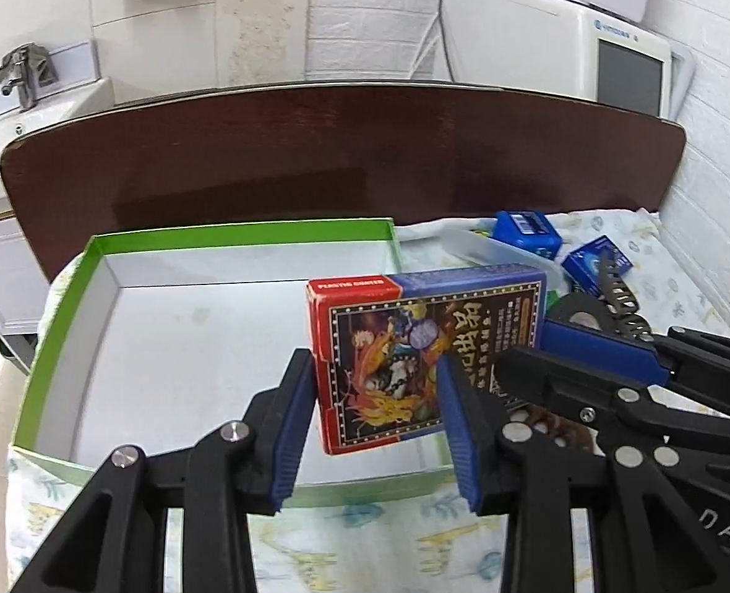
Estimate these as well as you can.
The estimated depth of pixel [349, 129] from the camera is twenty-nine centimetres.
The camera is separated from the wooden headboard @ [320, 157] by thirty-one centimetres.
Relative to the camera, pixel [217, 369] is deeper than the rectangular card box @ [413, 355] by fifteen centimetres.
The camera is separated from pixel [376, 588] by eighteen centimetres.
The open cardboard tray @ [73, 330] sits twenty-four centimetres from the camera.
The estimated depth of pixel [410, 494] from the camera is twenty-one centimetres.
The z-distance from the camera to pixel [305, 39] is sixty-five centimetres.
